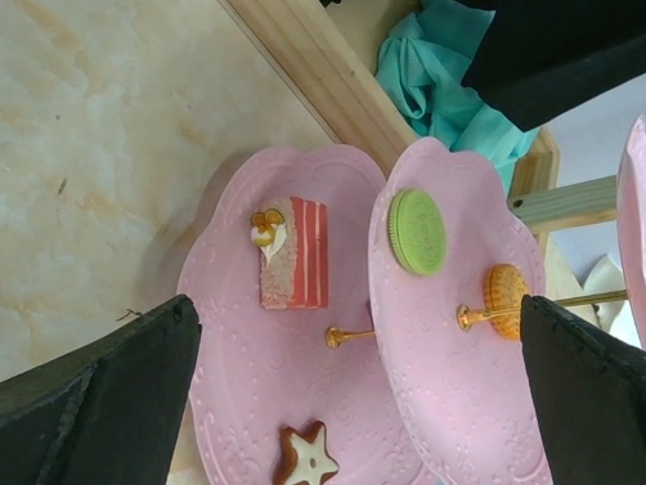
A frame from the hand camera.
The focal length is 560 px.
If the star at pixel [309, 467] should be pushed toward the green round at pixel [418, 234], do the fingers go on its right or left side in the camera image?
A. right
B. left

B

If this image were projected onto a thin screen and watched from in front of the screen, would the cake slice at pixel [290, 225] appear to the left or right of the green round at pixel [418, 234]?
A. right
B. left

B

